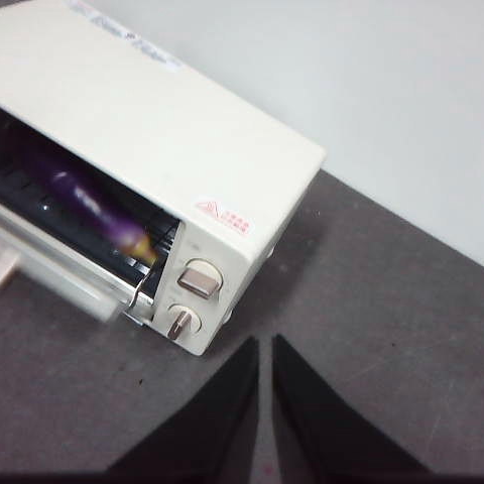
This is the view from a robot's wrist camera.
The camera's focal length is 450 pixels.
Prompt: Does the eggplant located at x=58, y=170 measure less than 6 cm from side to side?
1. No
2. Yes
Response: 2. Yes

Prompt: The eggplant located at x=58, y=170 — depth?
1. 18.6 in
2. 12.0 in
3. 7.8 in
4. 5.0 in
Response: 1. 18.6 in

